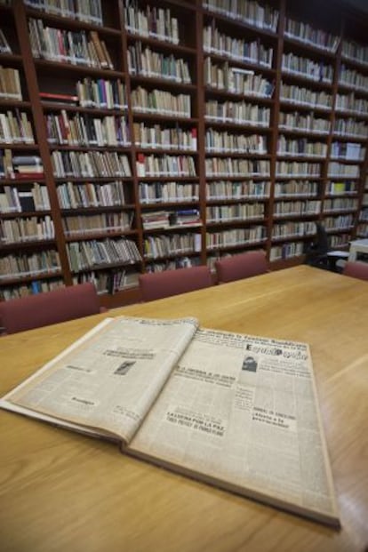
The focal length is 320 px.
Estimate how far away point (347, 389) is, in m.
0.714
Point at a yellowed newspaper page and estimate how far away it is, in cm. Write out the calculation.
Location: (244, 423)
Edges: (175, 370), (337, 514)
Apparent span = √((337 − 175)² + (514 − 370)²) = 217 px
True span ≈ 43.0 cm
Depth = focal length × true span ÷ apparent span = 320 × 43.0 ÷ 217 = 63.4 cm
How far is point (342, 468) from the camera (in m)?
0.583
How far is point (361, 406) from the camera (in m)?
0.680
